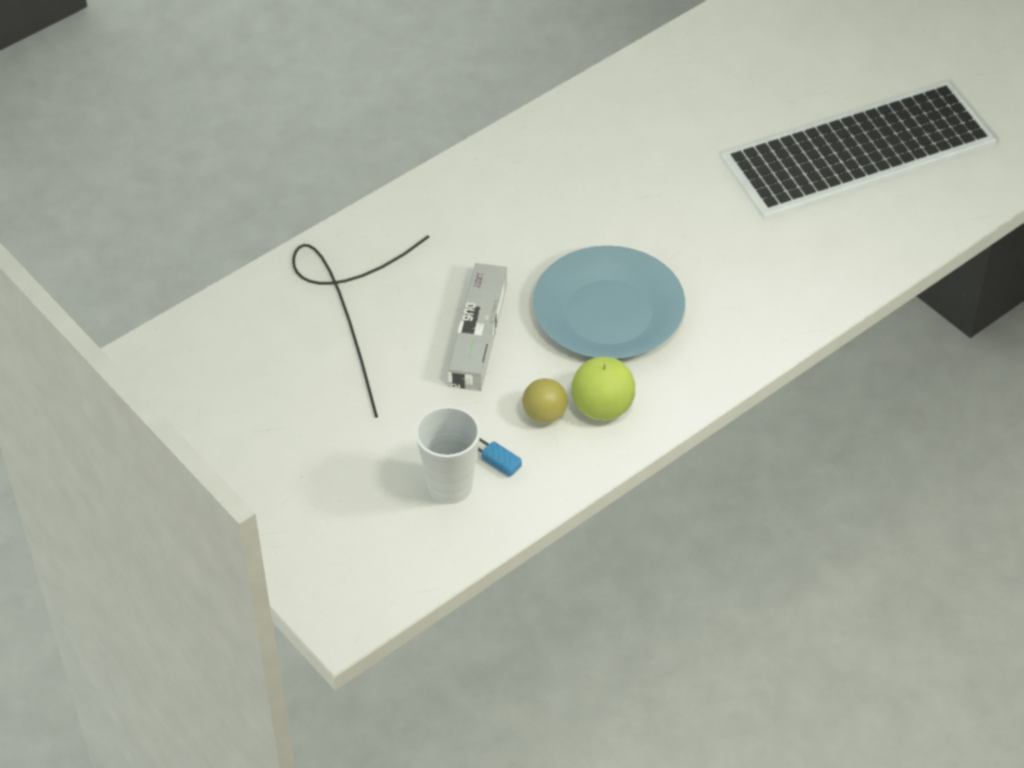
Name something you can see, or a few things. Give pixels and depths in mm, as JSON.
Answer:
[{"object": "plate", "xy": [609, 301], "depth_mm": 2954}, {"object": "plug", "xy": [500, 458], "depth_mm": 2773}]

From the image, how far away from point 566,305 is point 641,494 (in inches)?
38.06

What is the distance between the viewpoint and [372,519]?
8.976ft

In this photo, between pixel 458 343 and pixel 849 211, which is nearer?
pixel 458 343

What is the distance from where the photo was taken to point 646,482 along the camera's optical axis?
387.7 centimetres

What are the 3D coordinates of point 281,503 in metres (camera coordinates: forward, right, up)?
(2.752, -0.279, -0.144)

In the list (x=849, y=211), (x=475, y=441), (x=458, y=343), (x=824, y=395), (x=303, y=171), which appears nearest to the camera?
(x=475, y=441)

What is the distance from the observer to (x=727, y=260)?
3005mm

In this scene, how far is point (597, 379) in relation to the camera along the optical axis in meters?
2.782

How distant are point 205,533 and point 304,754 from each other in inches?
48.94

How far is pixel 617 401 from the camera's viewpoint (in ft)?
9.134

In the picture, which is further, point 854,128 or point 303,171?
point 303,171

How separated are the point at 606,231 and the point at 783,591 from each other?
0.934 metres

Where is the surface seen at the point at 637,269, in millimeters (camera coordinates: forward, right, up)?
(2978, 164, 150)

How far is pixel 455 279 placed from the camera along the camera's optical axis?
2987mm

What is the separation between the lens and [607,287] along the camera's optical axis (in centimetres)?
297.0

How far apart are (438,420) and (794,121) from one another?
77.9 centimetres

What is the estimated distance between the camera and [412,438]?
2.816 meters
